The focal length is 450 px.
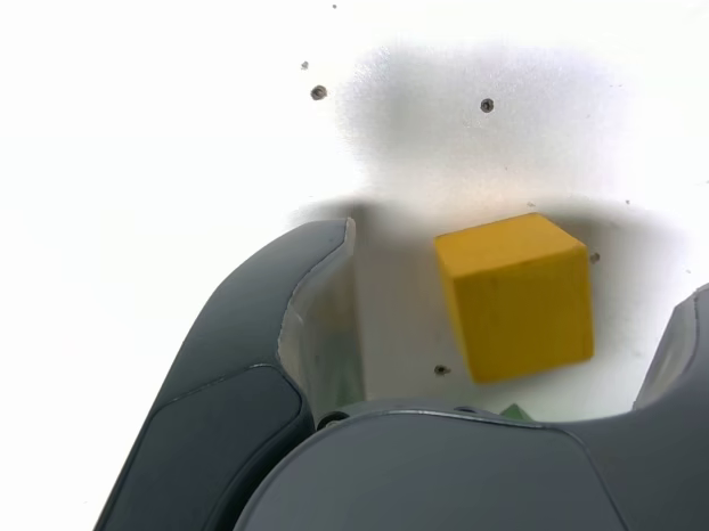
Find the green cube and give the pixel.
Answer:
(513, 411)

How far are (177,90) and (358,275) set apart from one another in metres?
0.092

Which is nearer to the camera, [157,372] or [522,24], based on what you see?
[522,24]

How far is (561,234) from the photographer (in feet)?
0.466

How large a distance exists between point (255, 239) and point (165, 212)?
0.035m

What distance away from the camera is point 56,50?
5.74 inches

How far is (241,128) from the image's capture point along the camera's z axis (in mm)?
155

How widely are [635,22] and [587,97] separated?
0.083ft

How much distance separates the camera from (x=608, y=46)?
146mm

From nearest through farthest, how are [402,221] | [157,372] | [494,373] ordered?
[494,373]
[402,221]
[157,372]

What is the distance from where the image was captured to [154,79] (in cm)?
14.9

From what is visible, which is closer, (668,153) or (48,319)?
(668,153)

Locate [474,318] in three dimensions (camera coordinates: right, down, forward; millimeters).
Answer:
(36, 16, 135)

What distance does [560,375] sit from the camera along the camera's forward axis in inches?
7.55

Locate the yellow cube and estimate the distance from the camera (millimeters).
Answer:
(515, 296), 133 millimeters

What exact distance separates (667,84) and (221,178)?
15.7 cm

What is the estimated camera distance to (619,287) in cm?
17.7

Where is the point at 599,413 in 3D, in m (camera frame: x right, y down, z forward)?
(0.110, 0.066, 0.199)

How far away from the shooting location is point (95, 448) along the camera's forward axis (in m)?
0.204
